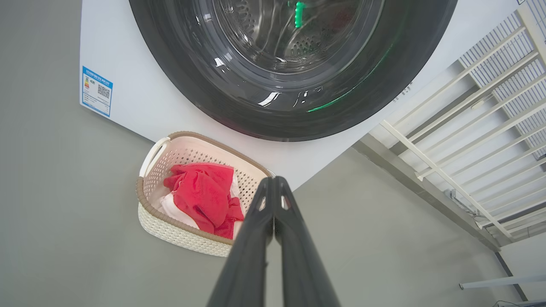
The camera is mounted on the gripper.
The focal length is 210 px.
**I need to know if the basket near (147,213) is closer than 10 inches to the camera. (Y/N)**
N

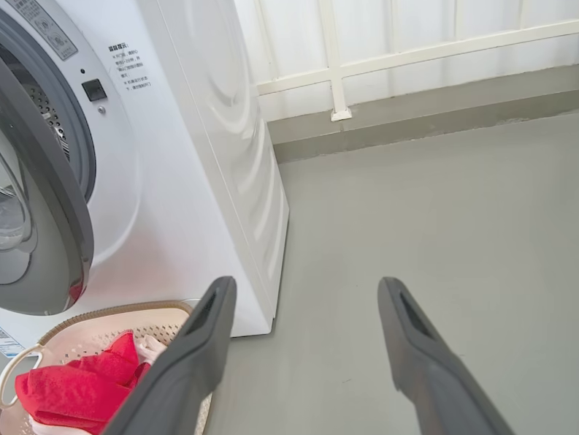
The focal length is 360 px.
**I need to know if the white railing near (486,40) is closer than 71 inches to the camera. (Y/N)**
Y

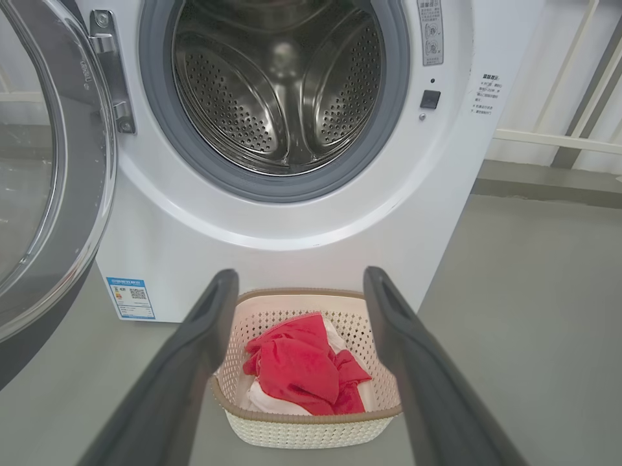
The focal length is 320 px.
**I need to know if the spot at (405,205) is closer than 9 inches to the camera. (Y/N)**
N

